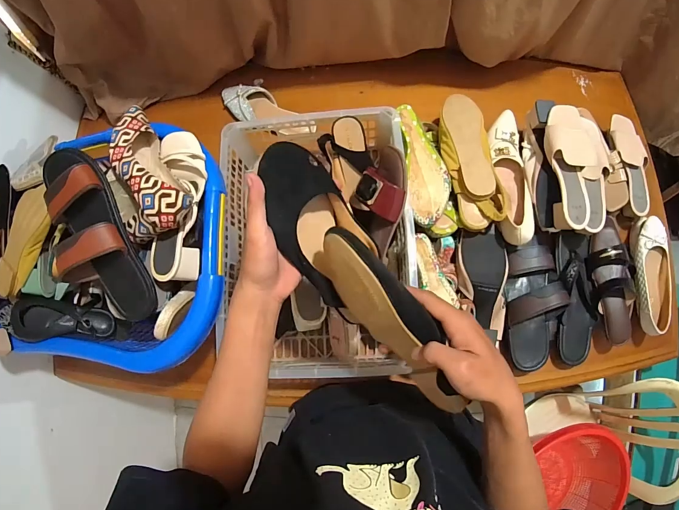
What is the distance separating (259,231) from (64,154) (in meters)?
0.34

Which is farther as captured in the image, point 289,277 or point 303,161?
point 289,277

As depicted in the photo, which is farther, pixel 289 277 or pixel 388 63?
pixel 388 63

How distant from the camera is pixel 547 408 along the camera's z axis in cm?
91.4

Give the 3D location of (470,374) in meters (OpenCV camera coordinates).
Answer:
(0.119, 0.106, 0.308)

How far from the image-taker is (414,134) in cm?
61.8

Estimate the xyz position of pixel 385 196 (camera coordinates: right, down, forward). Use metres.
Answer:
(0.072, -0.090, 0.573)

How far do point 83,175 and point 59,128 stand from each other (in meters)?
0.55

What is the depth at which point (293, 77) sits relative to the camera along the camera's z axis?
0.80m

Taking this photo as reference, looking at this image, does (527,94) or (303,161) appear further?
(527,94)

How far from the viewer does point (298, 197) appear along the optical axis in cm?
37.5

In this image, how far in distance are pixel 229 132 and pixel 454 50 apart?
22.24 inches

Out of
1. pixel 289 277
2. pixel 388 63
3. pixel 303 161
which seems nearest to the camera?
pixel 303 161

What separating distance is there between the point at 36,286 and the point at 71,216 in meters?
0.19

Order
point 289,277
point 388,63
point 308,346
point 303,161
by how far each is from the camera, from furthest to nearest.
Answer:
1. point 388,63
2. point 308,346
3. point 289,277
4. point 303,161

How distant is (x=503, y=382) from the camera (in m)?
0.32

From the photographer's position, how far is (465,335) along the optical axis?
0.33 meters

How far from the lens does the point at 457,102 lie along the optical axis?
2.118ft

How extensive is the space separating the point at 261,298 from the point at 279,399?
368 mm

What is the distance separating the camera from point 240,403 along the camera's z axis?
0.38 meters

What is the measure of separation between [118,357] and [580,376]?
0.86 meters

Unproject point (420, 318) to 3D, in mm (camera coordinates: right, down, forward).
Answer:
(79, 62, 353)

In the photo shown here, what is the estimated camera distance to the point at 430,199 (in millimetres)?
600
